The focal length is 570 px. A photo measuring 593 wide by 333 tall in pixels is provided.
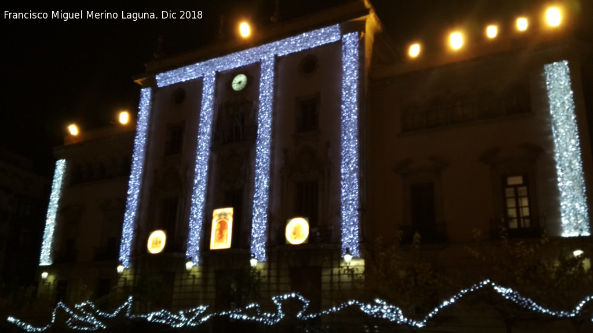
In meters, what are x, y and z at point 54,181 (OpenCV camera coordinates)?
(-15.94, 1.01, 37.72)

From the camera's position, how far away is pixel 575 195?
847 inches

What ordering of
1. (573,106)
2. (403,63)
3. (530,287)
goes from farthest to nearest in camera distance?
(403,63)
(573,106)
(530,287)

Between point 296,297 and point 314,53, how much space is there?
1215cm

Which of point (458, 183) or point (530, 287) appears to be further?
point (458, 183)

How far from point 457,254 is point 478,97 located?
22.8 ft

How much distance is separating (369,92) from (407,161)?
4145 millimetres

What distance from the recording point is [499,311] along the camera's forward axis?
16.9 m

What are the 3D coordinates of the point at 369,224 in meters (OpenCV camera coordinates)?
(3.17, 2.51, 25.02)

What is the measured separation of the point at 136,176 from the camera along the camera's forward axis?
32.2 m

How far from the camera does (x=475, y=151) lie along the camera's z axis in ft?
79.0

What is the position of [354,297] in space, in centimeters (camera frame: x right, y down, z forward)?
(219, 495, 2162)

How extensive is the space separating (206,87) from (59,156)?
13556 mm

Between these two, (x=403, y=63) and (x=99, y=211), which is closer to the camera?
(x=403, y=63)

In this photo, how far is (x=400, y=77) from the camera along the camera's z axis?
26703 millimetres

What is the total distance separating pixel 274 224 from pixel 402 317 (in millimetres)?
10143

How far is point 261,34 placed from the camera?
31.0 meters

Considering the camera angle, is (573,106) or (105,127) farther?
(105,127)

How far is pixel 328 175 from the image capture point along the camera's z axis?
26.4m

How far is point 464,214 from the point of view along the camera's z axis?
23.5 m

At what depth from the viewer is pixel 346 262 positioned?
960 inches

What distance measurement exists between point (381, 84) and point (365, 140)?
3154 mm

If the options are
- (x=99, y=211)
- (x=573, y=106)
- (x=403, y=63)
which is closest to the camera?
(x=573, y=106)
